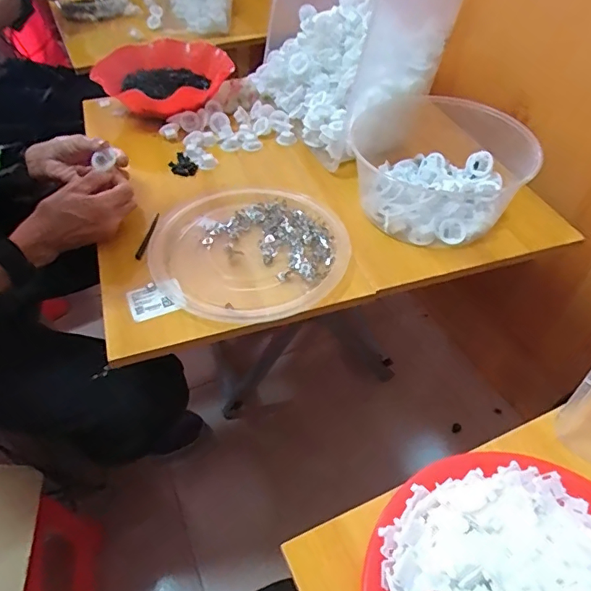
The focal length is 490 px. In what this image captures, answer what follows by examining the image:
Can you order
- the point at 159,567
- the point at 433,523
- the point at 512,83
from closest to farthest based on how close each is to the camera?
the point at 433,523, the point at 512,83, the point at 159,567

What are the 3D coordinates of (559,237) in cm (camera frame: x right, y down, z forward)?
(33.1, -7.3, 61.6)

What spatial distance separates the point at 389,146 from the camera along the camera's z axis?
2.339 ft

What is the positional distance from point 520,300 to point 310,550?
0.84 m

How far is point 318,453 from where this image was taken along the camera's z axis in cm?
102.3

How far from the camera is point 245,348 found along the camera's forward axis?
41.11 inches

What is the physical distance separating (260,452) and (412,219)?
0.59 meters

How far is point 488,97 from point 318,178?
0.34m

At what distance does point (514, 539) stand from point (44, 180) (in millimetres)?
687

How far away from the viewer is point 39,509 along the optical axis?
2.022 feet

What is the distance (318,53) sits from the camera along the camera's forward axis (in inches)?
31.12

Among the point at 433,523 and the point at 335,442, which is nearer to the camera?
the point at 433,523

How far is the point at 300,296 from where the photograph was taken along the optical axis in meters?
0.55

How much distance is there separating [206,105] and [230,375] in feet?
1.78

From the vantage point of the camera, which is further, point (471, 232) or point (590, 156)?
point (590, 156)

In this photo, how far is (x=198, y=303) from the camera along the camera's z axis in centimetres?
54.6

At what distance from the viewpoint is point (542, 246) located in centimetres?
60.9

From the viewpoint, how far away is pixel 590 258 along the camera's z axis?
0.75 meters

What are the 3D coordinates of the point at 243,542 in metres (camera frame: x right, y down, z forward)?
(-0.099, 0.475, 0.944)

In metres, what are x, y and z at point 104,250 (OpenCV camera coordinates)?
(-0.243, -0.058, 0.622)

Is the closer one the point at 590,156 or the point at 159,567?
the point at 590,156

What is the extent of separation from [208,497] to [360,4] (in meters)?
0.90

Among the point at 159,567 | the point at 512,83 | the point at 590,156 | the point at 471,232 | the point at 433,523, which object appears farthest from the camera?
the point at 159,567
